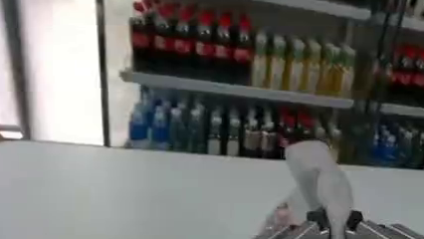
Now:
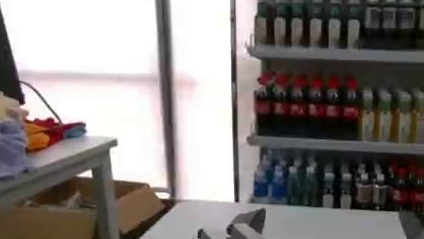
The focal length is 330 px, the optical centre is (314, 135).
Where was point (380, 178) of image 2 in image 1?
[269, 125]
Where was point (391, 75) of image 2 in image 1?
[287, 20]
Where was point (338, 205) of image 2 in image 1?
[225, 151]
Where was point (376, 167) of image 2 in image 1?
[266, 114]
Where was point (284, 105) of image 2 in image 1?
[166, 39]
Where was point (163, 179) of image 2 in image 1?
[12, 115]
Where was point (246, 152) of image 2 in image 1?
[119, 89]
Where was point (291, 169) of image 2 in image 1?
[174, 112]
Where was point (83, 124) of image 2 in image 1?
out of view
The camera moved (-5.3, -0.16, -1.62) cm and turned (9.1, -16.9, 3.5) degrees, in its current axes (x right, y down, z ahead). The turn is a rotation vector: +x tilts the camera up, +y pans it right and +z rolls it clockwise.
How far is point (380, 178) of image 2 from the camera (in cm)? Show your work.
In image 1: (269, 125)
Lens distortion: small
Corrected for the turn = (269, 125) rotated by (-9.1, 16.9, -3.5) degrees = (368, 178)
Parallax in x = 368 − 380 = -12 px
Pixels from centre = 368 − 314 = 54 px
Depth = (focal length × move right − pixels from centre × move ahead) / parallax = (330 × (-5.3) − 54 × (-1.62)) / (-12) = (-1749 − (-87.48)) / (-12) = -1661.52 / (-12) = 138.5 cm
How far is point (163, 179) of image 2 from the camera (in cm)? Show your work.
In image 1: (12, 115)
Lens distortion: small
Corrected for the turn = (12, 115) rotated by (-9.1, 16.9, -3.5) degrees = (156, 179)
Parallax in x = 156 − 163 = -7 px, too small to triangulate
Depth ≈ 217.1 cm
